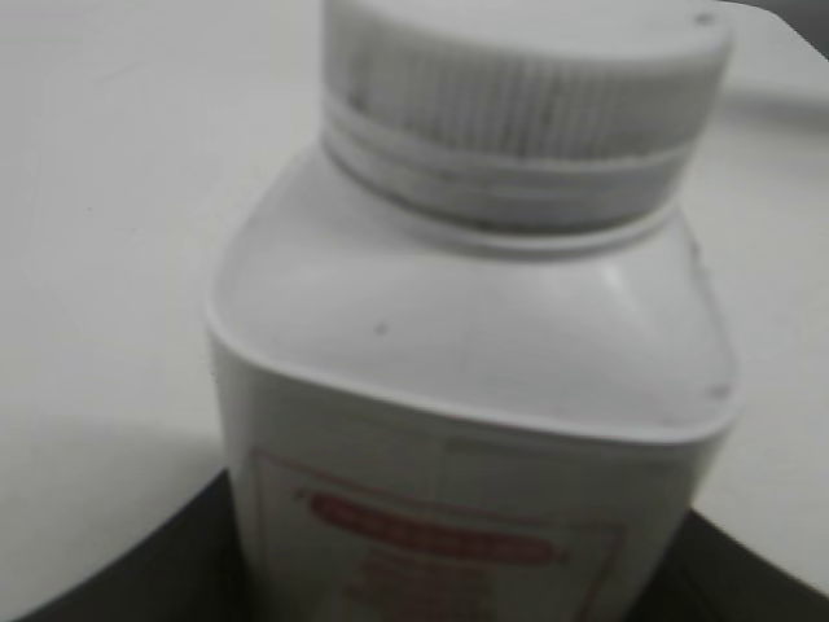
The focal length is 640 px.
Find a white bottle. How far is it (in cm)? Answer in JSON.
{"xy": [476, 366], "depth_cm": 19.6}
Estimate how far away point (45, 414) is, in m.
0.168
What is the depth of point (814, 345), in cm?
21.9
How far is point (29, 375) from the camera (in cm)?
17.7
